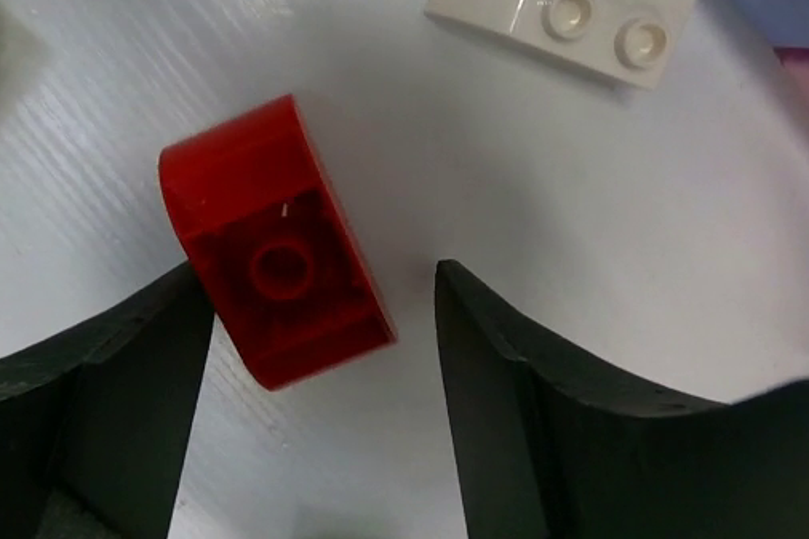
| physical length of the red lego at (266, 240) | 0.055 meters |
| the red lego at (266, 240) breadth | 0.030 meters |
